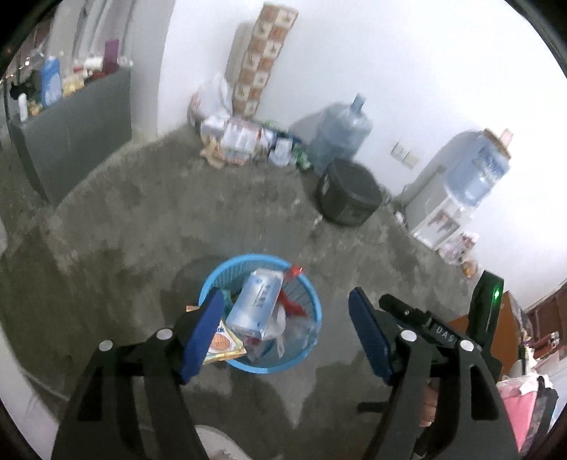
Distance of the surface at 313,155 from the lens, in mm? 1099 mm
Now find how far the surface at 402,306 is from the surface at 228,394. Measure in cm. 50.4 cm
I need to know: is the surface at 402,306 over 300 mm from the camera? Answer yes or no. no
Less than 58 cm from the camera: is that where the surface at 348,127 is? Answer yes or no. no
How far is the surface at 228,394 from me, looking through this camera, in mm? 453 mm
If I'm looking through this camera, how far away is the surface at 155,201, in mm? 703 mm
